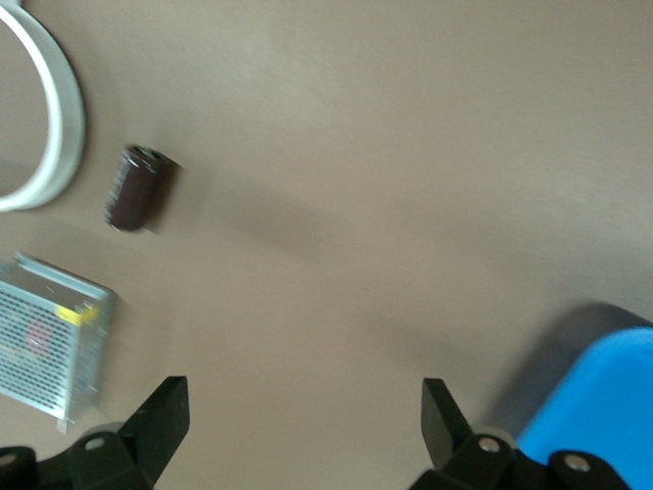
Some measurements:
Does the gap between the lens and the capacitor near (135,187) exceed 0.1 m? Yes or no?
Answer: yes
Quick one: depth of pixel (67,275)? Give it in metres. Roughly is fine.
Answer: 0.35 m
From this vantage point, how far off is pixel (90,462)? Give it in metres. Roughly is fine.
Answer: 0.10 m
Can you see whether pixel (160,434) or pixel (406,248) is farther from the camera?
Answer: pixel (406,248)
What's the camera depth reading for pixel (172,169)? Give it in metres. Roughly is fine.
Answer: 0.31 m
I want to know how far pixel (160,393) is from the camera. Give it in metres. Roughly is fine.
Answer: 0.13 m
How far off is pixel (245,44) from whoever took this picture? Give it in metres. Roughly is fine.
Answer: 0.28 m
Measure the straight-line distance from the capacitor near (135,187) to pixel (160,393). Give it in metres. Roughly is fine.
Answer: 0.20 m
